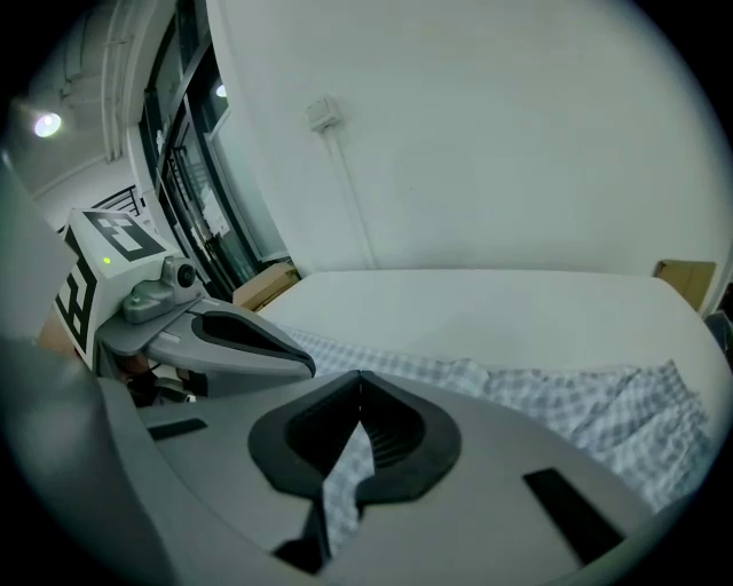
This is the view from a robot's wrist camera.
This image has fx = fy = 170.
The range from the camera to point x=322, y=327 is 0.370 m.
Of point x=493, y=298 and point x=228, y=286, the one sitting further away is point x=228, y=286.
In this image, the depth of point x=522, y=254 is roughly 0.366 m.
Weighing point x=481, y=353 against point x=304, y=327 for camera distance, the nearer is point x=481, y=353.
